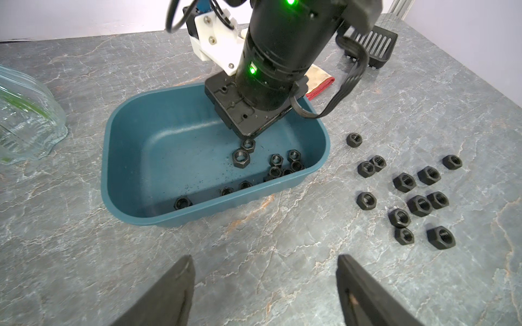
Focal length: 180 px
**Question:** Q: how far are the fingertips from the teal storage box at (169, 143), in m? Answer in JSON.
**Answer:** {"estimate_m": 0.238}

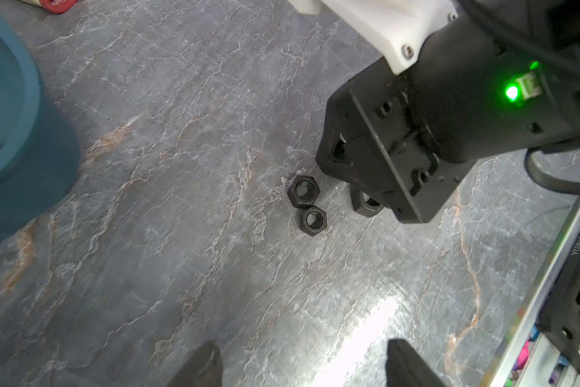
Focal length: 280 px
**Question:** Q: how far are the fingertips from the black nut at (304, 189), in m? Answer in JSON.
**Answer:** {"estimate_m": 0.125}

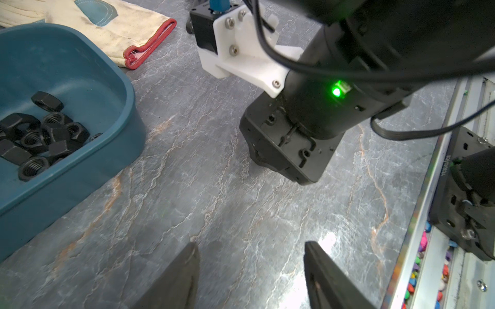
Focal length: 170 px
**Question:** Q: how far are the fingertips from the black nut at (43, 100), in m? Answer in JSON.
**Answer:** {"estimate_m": 0.264}

